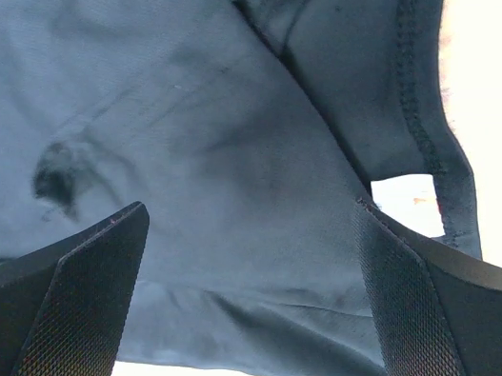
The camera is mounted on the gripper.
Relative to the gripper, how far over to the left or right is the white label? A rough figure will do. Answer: 6cm to the right.
